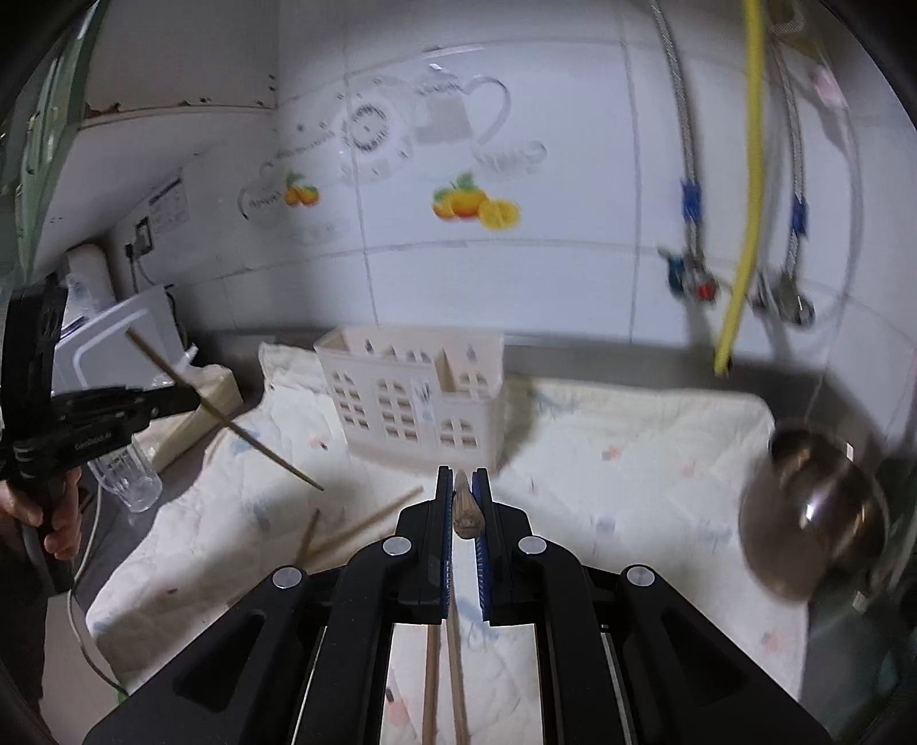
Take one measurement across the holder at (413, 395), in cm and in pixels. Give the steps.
True span ≈ 15.1 cm
Opposite edges: (408, 465), (411, 326)
Span in pixels = sqrt((411 - 408)^2 + (465 - 326)^2) = 139 px
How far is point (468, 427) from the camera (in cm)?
33.2
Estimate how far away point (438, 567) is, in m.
0.07
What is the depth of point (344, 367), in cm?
34.2
